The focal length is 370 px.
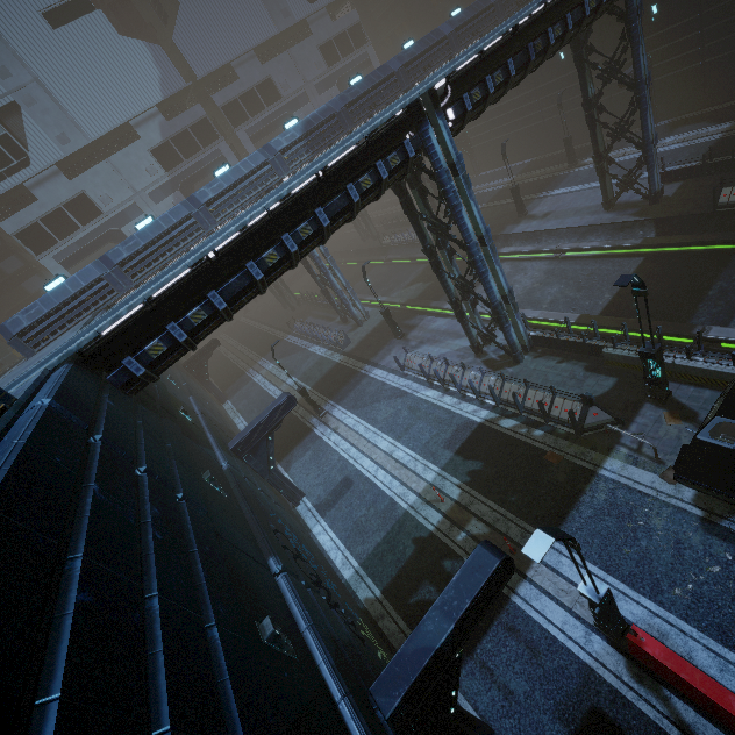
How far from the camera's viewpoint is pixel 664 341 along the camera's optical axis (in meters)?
15.9

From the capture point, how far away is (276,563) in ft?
29.4

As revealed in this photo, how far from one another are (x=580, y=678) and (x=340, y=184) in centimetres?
1487

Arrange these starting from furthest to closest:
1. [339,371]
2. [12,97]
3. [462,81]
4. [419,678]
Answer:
[12,97], [339,371], [462,81], [419,678]

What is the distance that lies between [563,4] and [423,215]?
9418mm

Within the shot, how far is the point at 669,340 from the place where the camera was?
623 inches

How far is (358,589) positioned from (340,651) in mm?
7057

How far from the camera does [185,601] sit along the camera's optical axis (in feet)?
14.7

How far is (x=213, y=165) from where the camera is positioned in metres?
44.4

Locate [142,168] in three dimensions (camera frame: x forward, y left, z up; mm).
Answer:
(40800, 24641, 21842)

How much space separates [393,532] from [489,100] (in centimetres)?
1698

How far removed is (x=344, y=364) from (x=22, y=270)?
165 feet

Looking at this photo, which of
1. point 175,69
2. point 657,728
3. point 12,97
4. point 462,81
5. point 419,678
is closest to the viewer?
point 419,678

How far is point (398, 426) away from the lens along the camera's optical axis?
19.4 meters

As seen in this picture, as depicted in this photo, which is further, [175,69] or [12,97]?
[175,69]

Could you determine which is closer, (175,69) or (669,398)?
(669,398)

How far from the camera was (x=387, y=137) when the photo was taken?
38.4 feet

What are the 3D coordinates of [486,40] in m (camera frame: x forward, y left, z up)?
(13.53, -4.34, 11.90)

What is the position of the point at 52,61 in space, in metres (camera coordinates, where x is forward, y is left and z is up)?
(35.62, 30.07, 29.30)

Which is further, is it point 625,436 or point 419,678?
point 625,436

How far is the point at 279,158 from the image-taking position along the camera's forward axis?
23.9 meters

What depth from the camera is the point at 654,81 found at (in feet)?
92.2

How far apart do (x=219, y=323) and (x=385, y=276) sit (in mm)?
29890
